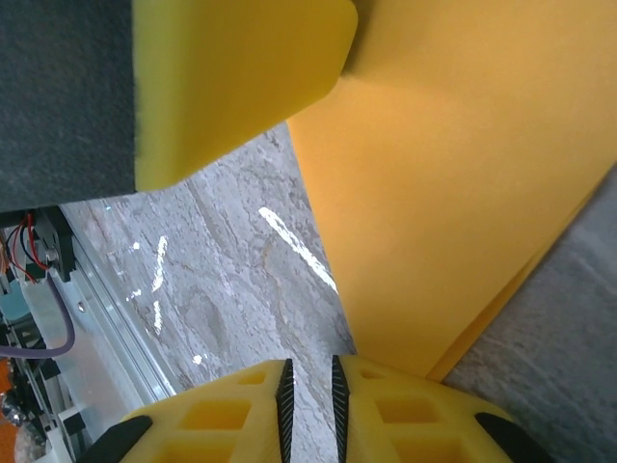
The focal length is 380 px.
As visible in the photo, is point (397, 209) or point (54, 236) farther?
point (54, 236)

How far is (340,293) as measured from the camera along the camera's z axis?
89 millimetres

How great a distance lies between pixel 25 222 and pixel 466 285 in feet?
1.33

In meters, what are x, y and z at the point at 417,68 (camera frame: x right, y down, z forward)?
(0.018, -0.027, 0.061)

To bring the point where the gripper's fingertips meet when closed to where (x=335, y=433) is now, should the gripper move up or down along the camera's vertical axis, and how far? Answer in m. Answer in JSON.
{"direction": "down", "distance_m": 0.023}

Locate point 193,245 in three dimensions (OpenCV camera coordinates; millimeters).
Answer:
(-44, 5, 141)

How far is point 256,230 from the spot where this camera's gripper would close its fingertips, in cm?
4.2

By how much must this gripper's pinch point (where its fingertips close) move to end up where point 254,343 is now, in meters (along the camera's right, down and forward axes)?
(-0.020, 0.003, 0.035)

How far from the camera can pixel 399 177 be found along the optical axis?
0.228ft

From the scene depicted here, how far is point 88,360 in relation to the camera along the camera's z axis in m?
0.41

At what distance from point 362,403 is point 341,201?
0.131 ft

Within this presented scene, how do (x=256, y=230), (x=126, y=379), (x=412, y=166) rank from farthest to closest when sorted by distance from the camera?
(x=126, y=379) → (x=256, y=230) → (x=412, y=166)

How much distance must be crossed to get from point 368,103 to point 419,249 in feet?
0.09

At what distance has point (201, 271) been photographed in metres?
0.14

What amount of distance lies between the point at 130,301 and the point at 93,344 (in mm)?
174

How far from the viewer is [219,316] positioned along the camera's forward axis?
0.467 ft

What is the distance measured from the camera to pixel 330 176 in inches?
3.20

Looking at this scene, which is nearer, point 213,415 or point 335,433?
point 213,415

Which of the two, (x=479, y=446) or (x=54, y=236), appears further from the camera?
(x=54, y=236)

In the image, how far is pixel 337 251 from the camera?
8.6 centimetres

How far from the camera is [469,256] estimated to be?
0.210 ft

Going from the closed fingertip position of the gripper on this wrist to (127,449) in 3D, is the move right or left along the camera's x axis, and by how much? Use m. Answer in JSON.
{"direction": "left", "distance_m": 0.028}

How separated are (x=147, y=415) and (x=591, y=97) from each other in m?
0.08

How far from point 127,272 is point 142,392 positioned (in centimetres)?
11.2

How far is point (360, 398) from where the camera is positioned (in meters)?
0.07

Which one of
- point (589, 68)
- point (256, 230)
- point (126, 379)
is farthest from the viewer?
point (126, 379)

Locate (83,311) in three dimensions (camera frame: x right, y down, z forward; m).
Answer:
(-0.203, 0.071, 0.335)
